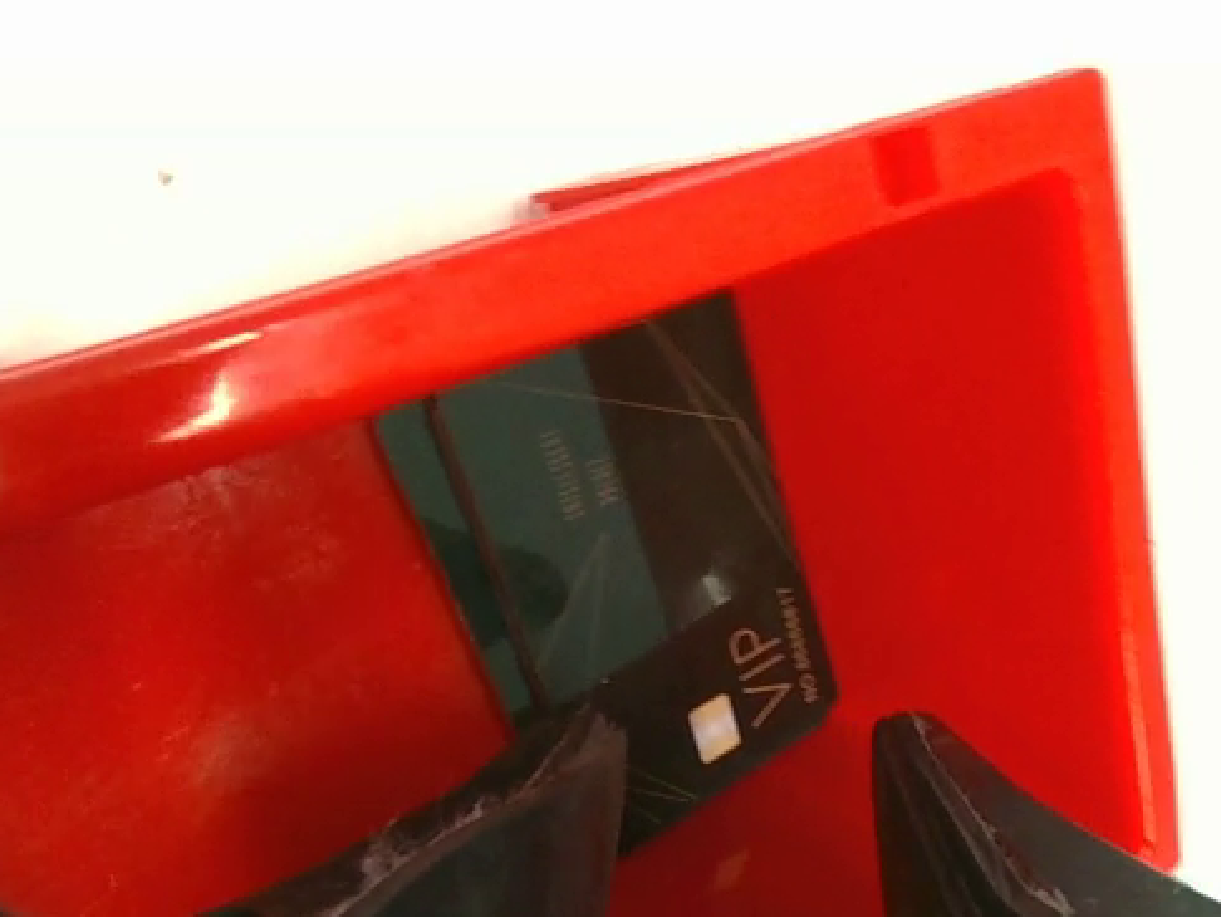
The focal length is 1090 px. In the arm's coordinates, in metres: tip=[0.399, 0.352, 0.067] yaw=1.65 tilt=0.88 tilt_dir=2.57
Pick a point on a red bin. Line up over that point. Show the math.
Red bin: pixel (159, 677)
Going straight down, the gripper lands at: (595, 658)
Offset right in the image: about -0.065 m
Offset up in the image: about 0.006 m
Image right, in the arm's axes = (cos(yaw), sin(yaw)) = (cos(1.65), sin(1.65)) = (-0.079, 0.997)
Image up, in the arm's axes = (-sin(yaw), cos(yaw)) = (-0.997, -0.079)
Move = offset right * image right + offset up * image up = -0.065 * (-0.079, 0.997) + 0.006 * (-0.997, -0.079) = (-0.001, -0.065) m
Goal = tip + move = (0.399, 0.352) + (-0.001, -0.065) = (0.398, 0.287) m
Length of the move = sqrt((-0.001)^2 + (-0.065)^2) = 0.065 m
Already lined up (within 0.02 m)? 0.065 >= 0.02, so no
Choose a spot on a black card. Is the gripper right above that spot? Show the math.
Black card: pixel (636, 538)
Going straight down, the gripper lands at: (595, 658)
Offset right in the image: about 0.008 m
Offset up in the image: about 0.020 m
Image right, in the arm's axes = (cos(yaw), sin(yaw)) = (cos(1.65), sin(1.65)) = (-0.079, 0.997)
Image up, in the arm's axes = (-sin(yaw), cos(yaw)) = (-0.997, -0.079)
Move = offset right * image right + offset up * image up = 0.008 * (-0.079, 0.997) + 0.020 * (-0.997, -0.079) = (-0.021, 0.006) m
Goal = tip + move = (0.399, 0.352) + (-0.021, 0.006) = (0.378, 0.358) m
Length of the move = sqrt((-0.021)^2 + 0.006^2) = 0.022 m
Lined up (within 0.02 m)? 0.022 >= 0.02, so no
